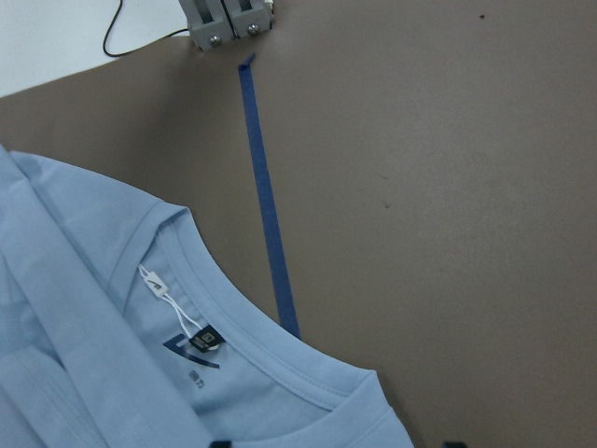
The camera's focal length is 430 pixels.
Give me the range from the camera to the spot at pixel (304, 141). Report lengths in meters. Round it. 0.30
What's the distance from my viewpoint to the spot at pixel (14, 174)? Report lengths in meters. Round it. 0.33
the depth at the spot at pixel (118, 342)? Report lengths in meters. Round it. 0.26
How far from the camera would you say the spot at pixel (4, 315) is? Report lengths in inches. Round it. 11
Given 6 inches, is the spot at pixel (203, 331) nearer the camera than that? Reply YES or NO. NO.
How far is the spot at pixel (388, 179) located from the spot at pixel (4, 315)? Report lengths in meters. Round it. 0.27
